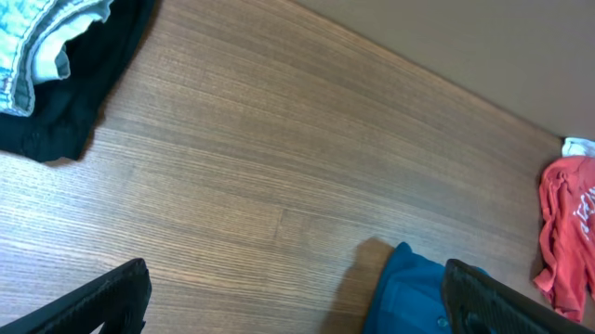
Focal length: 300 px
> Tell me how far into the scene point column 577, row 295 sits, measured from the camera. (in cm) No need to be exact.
51cm.
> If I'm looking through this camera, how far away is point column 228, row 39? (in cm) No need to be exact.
37cm or so.
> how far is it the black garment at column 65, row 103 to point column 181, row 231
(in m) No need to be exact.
I get 0.16m.
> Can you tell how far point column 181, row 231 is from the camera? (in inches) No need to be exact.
I'd estimate 12in.
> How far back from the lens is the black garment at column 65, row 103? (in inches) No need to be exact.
I'd estimate 10in.
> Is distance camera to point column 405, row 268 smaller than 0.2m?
no
